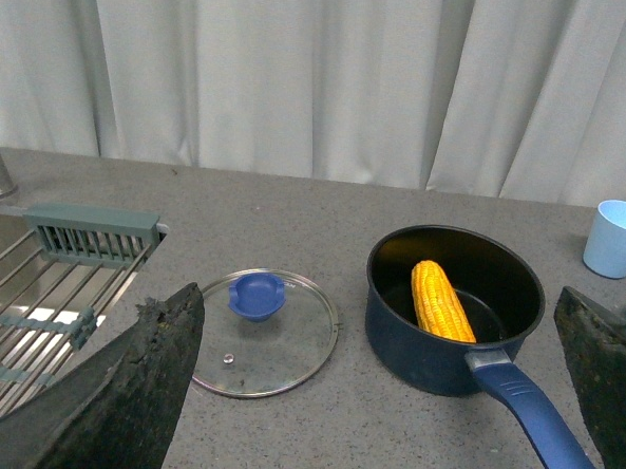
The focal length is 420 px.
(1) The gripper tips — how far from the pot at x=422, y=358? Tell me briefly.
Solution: Right now, the pot at x=422, y=358 is 0.294 meters from the gripper tips.
